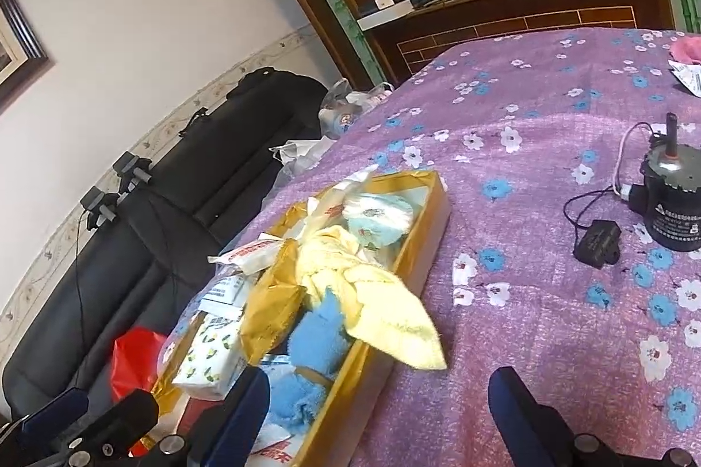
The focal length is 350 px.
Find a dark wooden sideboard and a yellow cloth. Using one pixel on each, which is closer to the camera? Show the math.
Dark wooden sideboard: at (475, 19), depth ≈ 102.1 cm
Yellow cloth: at (382, 313), depth ≈ 18.5 cm
Comparison: 18.5 < 102.1
Closer to the camera: yellow cloth
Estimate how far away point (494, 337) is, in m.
0.208
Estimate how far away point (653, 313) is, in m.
0.166
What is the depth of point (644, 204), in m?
0.201
